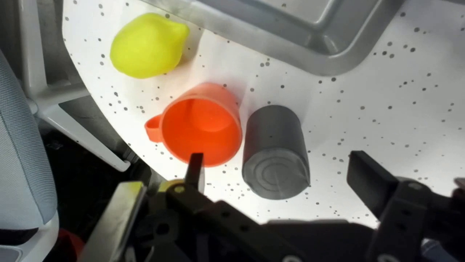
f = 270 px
<question>Looking at the yellow lemon, how wide is it?
(A) 0.042 meters
(B) 0.073 meters</question>
<answer>A</answer>
<question>Give an estimate of the overall length of the grey cup seen at [274, 145].
(A) 0.033 meters
(B) 0.153 meters
(C) 0.071 meters
(D) 0.329 meters</question>
<answer>C</answer>
<question>Teleop here, how wide is the grey cup seen at [274, 145] so I can set the jaws?
(A) 0.028 meters
(B) 0.040 meters</question>
<answer>B</answer>
<question>which is nearer, the yellow lemon or the orange cup seen at [201, 125]
(A) the orange cup
(B) the yellow lemon</question>
<answer>B</answer>
<question>Kindly provide the distance between the yellow lemon seen at [147, 45] and the orange cup seen at [201, 125].
(A) 0.014 meters
(B) 0.024 meters
(C) 0.080 meters
(D) 0.044 meters</question>
<answer>C</answer>
